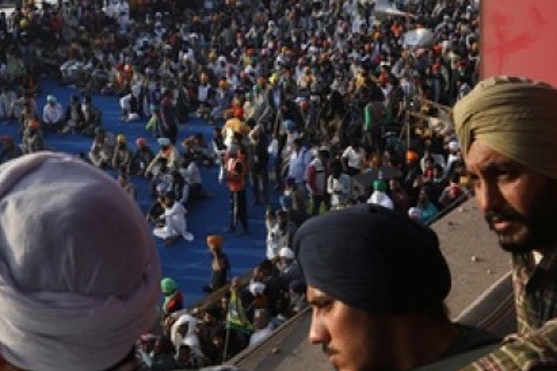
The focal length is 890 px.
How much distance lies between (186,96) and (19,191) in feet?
43.3

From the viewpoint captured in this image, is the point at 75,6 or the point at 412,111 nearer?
the point at 412,111

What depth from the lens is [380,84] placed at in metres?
12.7

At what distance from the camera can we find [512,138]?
1602 mm

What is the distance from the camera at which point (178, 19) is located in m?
19.2

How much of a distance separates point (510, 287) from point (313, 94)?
32.4 ft

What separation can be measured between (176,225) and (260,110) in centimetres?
296

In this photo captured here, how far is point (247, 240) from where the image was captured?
1063 centimetres

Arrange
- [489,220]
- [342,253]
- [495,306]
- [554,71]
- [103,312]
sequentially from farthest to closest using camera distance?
[554,71] > [495,306] > [489,220] > [342,253] > [103,312]

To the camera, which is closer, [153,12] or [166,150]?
[166,150]

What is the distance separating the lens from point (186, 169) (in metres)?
11.5

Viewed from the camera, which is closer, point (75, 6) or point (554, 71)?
point (554, 71)

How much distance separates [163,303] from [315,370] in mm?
5130

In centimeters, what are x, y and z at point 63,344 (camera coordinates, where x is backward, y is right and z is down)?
(-110, -26, 19)

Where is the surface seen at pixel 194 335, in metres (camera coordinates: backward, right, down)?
(-7.21, -0.67, 1.18)

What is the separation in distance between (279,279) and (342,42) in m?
8.13

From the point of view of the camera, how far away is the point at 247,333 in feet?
24.4

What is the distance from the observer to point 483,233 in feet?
14.1

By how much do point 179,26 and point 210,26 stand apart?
816 mm

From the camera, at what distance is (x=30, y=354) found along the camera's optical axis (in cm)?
112

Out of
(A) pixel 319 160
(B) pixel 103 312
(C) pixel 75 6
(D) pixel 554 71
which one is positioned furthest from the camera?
(C) pixel 75 6

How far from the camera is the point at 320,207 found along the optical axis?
33.4 ft

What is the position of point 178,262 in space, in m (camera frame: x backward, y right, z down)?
(-10.20, -1.14, 0.86)
